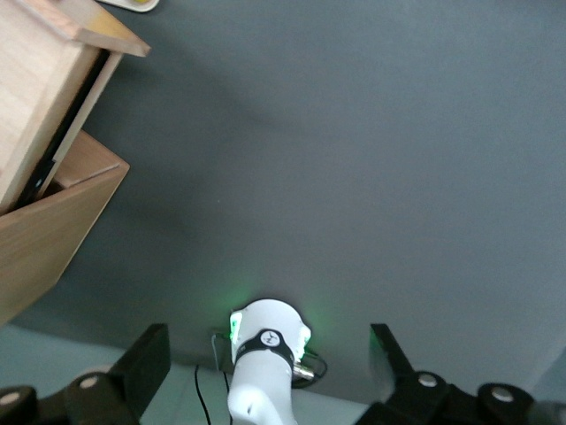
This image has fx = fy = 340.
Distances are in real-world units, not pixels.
Prompt: how far is it point [75, 290] to point [416, 104]
Response: 82.8 cm.

Prompt: Tell me whether point [337, 359] is closer to the camera than point [536, 17].
Response: No.

Prompt: Tell me how far it is between point [337, 359] and point [432, 55].
Response: 67.6 cm.

Prompt: Give the depth of point [432, 55] relative to the camera.
Response: 57.0 cm.

Prompt: Which one is more in the foreground, point [75, 290] or point [65, 246]?
Response: Point [65, 246].

Prompt: Checking: how far is point [416, 104] from my camera right now?
Response: 60.0 cm.

